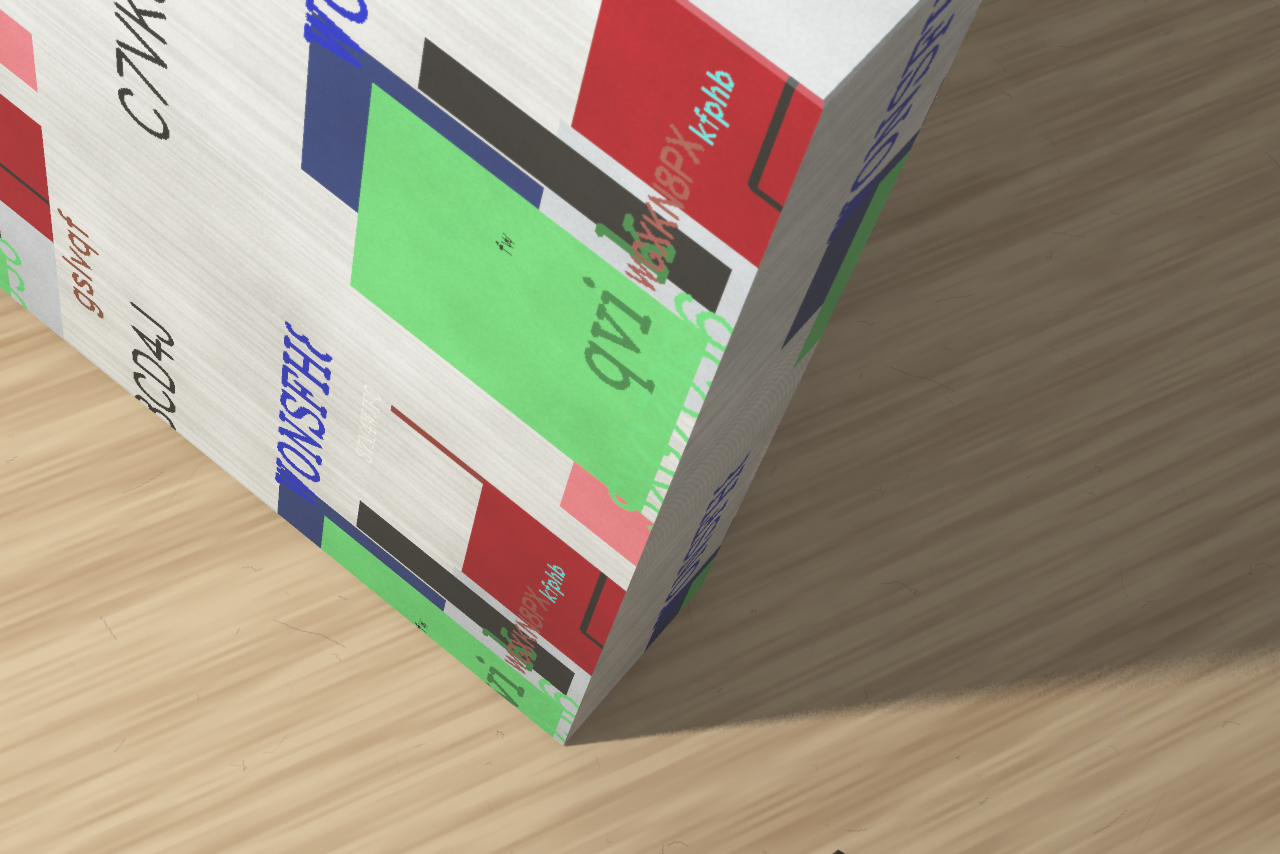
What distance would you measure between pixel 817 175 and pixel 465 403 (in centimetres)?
13.3

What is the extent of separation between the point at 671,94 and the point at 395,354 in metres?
0.142

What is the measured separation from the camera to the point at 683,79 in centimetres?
35.0

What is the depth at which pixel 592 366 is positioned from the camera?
430mm

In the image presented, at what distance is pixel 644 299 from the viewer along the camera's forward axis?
401 millimetres

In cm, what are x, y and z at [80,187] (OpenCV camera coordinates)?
(-12.6, -5.4, 52.5)

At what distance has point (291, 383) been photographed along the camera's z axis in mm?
525

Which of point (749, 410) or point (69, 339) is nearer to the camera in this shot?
point (749, 410)

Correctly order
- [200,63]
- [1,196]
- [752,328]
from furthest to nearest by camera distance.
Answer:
[1,196] → [200,63] → [752,328]

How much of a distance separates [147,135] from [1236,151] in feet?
1.147

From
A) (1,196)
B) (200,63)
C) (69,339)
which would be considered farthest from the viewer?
(69,339)

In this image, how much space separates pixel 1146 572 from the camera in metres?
0.623

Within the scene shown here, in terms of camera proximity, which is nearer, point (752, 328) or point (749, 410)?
point (752, 328)

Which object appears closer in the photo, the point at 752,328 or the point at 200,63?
the point at 752,328

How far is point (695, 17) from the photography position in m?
0.338

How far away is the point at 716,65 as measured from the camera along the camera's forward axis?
1.123ft

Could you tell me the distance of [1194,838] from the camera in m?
0.590

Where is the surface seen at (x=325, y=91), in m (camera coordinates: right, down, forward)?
(-0.057, -0.061, 0.423)

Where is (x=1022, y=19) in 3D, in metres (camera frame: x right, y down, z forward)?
(0.115, -0.123, 0.703)

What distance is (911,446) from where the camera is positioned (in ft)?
2.063

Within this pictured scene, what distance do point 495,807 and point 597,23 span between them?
26.1 centimetres

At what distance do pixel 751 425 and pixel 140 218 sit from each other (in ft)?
0.475

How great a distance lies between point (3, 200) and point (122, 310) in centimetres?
3.9
